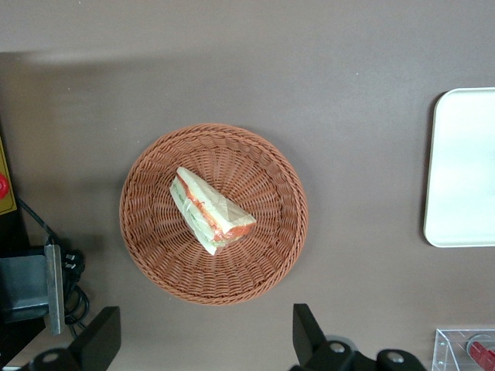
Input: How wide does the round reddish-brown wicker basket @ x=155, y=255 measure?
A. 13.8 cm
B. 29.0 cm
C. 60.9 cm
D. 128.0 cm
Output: B
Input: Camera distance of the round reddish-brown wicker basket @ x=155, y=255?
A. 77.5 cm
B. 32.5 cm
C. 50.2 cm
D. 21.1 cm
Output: C
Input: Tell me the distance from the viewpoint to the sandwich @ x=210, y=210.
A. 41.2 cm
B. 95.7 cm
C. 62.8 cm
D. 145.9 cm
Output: A
